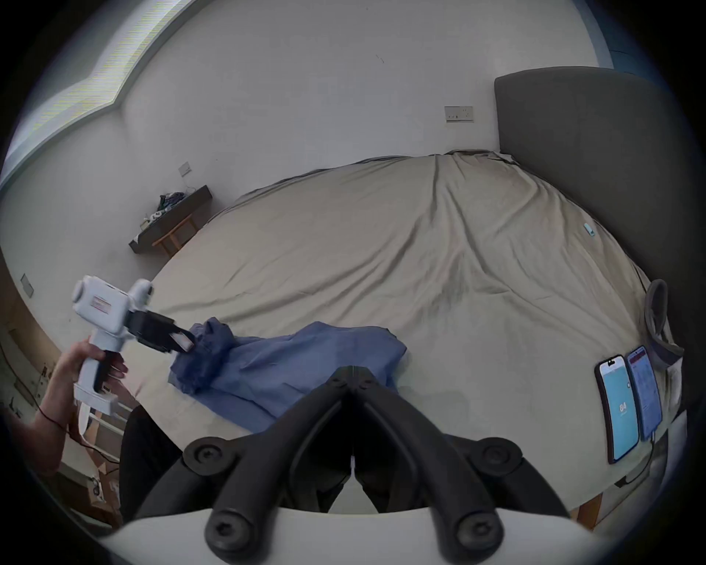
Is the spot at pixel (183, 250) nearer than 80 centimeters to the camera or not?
No.
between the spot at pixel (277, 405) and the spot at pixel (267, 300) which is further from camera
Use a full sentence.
Measured from the camera, the farther of the spot at pixel (277, 405) and the spot at pixel (267, 300) is the spot at pixel (267, 300).
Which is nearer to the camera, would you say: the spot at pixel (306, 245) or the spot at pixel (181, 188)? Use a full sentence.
Of the spot at pixel (181, 188) and the spot at pixel (306, 245), the one nearer the lens is the spot at pixel (306, 245).
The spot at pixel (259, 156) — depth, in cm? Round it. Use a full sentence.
The spot at pixel (259, 156) appears at a camera distance of 124 centimeters.
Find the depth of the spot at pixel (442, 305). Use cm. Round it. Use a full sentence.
Relative to the camera, the spot at pixel (442, 305) sits at a depth of 31 centimeters.
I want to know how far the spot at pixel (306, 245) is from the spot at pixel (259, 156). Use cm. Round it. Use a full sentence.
distance from the spot at pixel (306, 245) to the spot at pixel (259, 156) is roughly 120 centimeters
